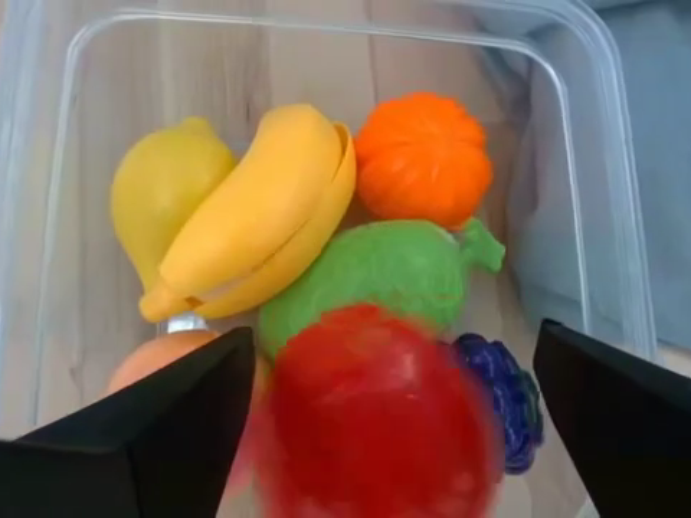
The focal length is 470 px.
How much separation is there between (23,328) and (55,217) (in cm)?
4.2

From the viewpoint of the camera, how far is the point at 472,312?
18.7 cm

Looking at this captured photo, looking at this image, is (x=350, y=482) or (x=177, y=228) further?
(x=177, y=228)

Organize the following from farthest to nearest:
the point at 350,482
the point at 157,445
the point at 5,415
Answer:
the point at 5,415 > the point at 350,482 > the point at 157,445

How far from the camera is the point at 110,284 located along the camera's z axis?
173mm

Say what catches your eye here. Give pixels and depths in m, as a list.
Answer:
- yellow banana (261, 212): 0.121 m
- lime-green fruit (373, 274): 0.136 m
- orange fruit (423, 153): 0.158 m
- lemon (157, 182): 0.141 m

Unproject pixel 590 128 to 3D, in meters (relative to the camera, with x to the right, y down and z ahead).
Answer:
(0.075, -0.040, 0.142)

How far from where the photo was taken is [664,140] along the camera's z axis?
0.651ft

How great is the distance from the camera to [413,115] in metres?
0.16

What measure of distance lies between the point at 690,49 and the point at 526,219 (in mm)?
121

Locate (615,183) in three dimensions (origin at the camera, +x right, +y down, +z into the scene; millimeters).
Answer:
(78, -22, 134)

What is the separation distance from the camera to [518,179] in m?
0.19

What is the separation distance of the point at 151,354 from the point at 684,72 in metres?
0.24

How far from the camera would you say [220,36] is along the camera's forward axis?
19.8cm

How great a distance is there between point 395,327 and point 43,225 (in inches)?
5.64

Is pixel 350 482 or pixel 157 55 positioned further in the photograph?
pixel 157 55

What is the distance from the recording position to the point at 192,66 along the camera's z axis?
7.62 inches

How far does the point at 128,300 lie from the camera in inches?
6.82
